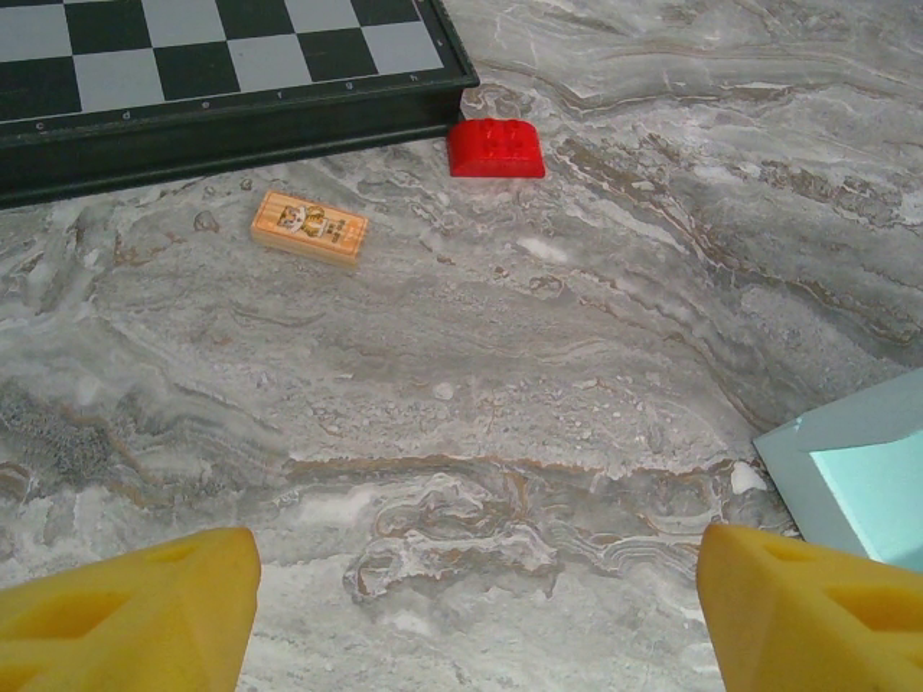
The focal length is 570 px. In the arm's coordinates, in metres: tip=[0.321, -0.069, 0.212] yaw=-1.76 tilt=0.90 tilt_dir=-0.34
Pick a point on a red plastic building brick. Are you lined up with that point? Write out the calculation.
Red plastic building brick: at (488, 147)
Spot straight below the gripper: (402, 594)
Gap right in the image ≈ 0.039 m
Gap up in the image ≈ 0.259 m
Image right, in the arm's axes = (cos(yaw), sin(yaw)) = (cos(-1.76), sin(-1.76)) = (-0.188, -0.982)
Image up, in the arm's axes = (-sin(yaw), cos(yaw)) = (0.982, -0.188)
Move = gap right × image right + gap up × image up = 0.039 × (-0.188, -0.982) + 0.259 × (0.982, -0.188) = (0.247, -0.087) m
Target = tip + move = (0.321, -0.069) + (0.247, -0.087) = (0.568, -0.156) m
Distance to move = √(0.247² + (-0.087)²) = 0.262 m
Lined up (within 0.02 m)? 0.262 ≥ 0.02, so no
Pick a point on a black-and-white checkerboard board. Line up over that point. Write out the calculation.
Black-and-white checkerboard board: at (81, 61)
Spot straight below the gripper: (402, 594)
Gap right in the image ≈ -0.190 m
Gap up in the image ≈ 0.260 m
Image right, in the arm's axes = (cos(yaw), sin(yaw)) = (cos(-1.76), sin(-1.76)) = (-0.188, -0.982)
Image up, in the arm's axes = (-sin(yaw), cos(yaw)) = (0.982, -0.188)
Move = gap right × image right + gap up × image up = -0.190 × (-0.188, -0.982) + 0.260 × (0.982, -0.188) = (0.291, 0.138) m
Target = tip + move = (0.321, -0.069) + (0.291, 0.138) = (0.612, 0.069) m
Distance to move = √(0.291² + 0.138²) = 0.322 m
Lined up already (within 0.02 m)? 0.322 ≥ 0.02, so no
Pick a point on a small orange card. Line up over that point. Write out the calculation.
Small orange card: at (293, 224)
Spot straight below the gripper: (402, 594)
Gap right in the image ≈ -0.072 m
Gap up in the image ≈ 0.190 m
Image right, in the arm's axes = (cos(yaw), sin(yaw)) = (cos(-1.76), sin(-1.76)) = (-0.188, -0.982)
Image up, in the arm's axes = (-sin(yaw), cos(yaw)) = (0.982, -0.188)
Move = gap right × image right + gap up × image up = -0.072 × (-0.188, -0.982) + 0.190 × (0.982, -0.188) = (0.200, 0.035) m
Target = tip + move = (0.321, -0.069) + (0.200, 0.035) = (0.521, -0.034) m
Distance to move = √(0.200² + 0.035²) = 0.203 m
Lined up already (within 0.02 m)? 0.203 ≥ 0.02, so no
